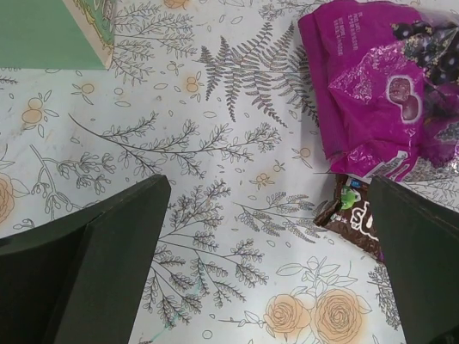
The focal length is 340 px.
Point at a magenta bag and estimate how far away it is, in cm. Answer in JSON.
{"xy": [422, 96], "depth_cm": 25.4}
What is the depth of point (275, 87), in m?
0.286
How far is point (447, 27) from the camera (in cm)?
24.1
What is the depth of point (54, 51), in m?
0.229
